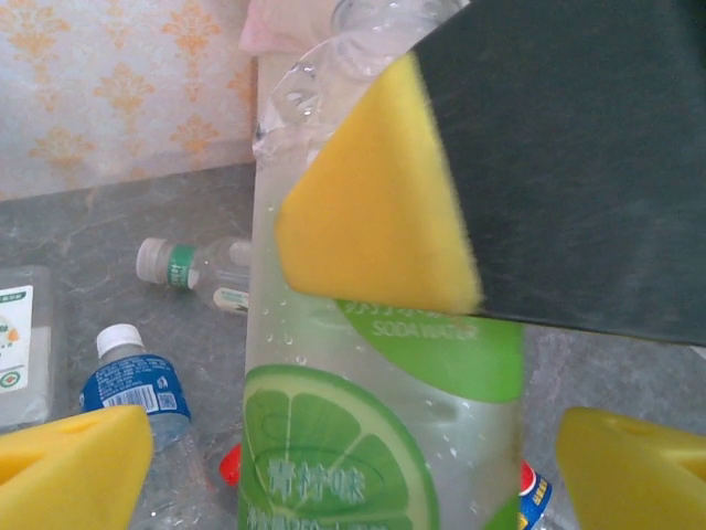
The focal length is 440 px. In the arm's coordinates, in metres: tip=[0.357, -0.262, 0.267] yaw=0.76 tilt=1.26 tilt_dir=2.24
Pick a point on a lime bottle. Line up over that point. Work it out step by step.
Lime bottle: pixel (386, 364)
Where the gripper would land: (353, 426)
Gap right in the picture: about -0.001 m
Gap up in the picture: about -0.002 m
Picture right, in the arm's axes = (cos(yaw), sin(yaw)) = (cos(0.76), sin(0.76)) = (0.725, 0.689)
Picture up, in the arm's axes = (-sin(yaw), cos(yaw)) = (-0.689, 0.725)
Move = gap right * picture right + gap up * picture up = -0.001 * (0.725, 0.689) + (-0.002) * (-0.689, 0.725) = (0.001, -0.002) m
Target = tip + move = (0.357, -0.262) + (0.001, -0.002) = (0.358, -0.264) m
Length of the move = sqrt(0.001^2 + (-0.002)^2) = 0.002 m
Lined up before moving (within 0.02 m)? 0.002 < 0.02, so yes
